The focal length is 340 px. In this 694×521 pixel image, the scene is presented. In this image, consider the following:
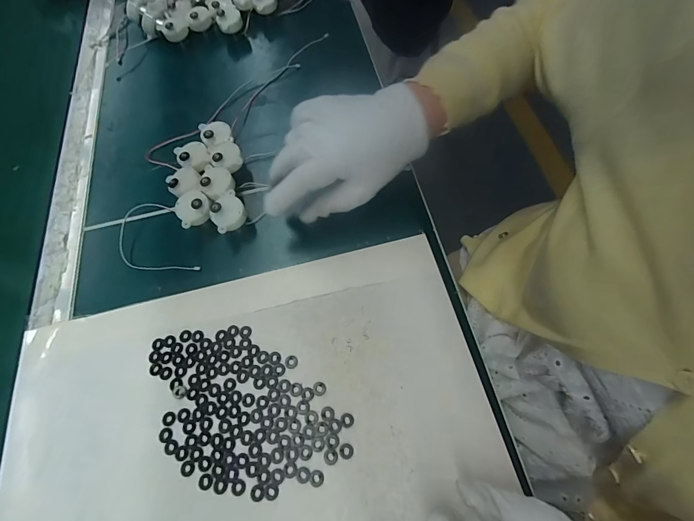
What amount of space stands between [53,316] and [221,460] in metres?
0.213

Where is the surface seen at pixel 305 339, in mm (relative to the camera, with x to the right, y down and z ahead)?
(-36, 67, 294)

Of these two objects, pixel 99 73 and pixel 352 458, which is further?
pixel 99 73

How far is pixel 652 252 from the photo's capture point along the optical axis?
20.3 centimetres

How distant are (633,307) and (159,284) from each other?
0.373 m

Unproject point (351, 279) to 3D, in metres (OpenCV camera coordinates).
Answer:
(0.004, 0.017, 0.312)

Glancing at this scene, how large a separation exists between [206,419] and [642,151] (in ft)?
1.157

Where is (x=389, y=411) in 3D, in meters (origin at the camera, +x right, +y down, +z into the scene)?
(0.033, 0.116, 0.264)

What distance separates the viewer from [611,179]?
227 mm

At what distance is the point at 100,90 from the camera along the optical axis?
442 millimetres

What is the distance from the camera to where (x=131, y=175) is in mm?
383

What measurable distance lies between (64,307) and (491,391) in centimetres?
38.6

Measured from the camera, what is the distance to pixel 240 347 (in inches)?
11.61

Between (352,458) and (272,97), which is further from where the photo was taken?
(272,97)

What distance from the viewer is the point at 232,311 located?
0.309m

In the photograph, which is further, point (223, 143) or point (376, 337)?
point (223, 143)

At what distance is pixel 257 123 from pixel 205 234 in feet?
0.487

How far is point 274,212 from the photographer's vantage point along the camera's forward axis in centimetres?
29.5

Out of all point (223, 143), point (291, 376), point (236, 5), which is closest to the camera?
point (291, 376)

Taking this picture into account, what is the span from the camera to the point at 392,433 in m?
0.258

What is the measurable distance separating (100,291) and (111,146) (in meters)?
0.186

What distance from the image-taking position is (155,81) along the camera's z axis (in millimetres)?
445

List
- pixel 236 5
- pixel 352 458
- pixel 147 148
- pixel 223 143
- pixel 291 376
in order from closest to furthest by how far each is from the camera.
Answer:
1. pixel 352 458
2. pixel 291 376
3. pixel 223 143
4. pixel 147 148
5. pixel 236 5
